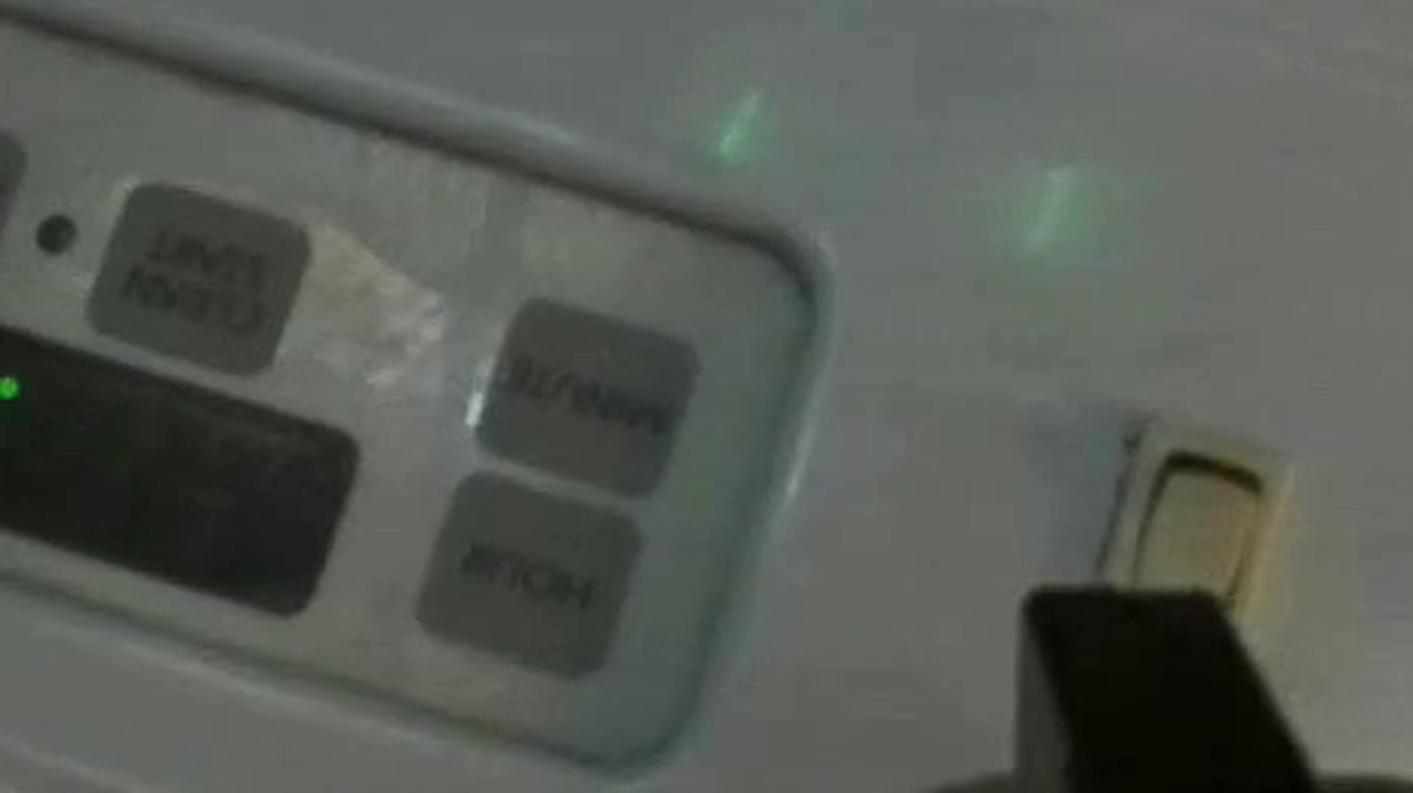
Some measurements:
**Is the square grey button @ (x=536, y=551) more than 3 cm in width? Return a boolean.**
False

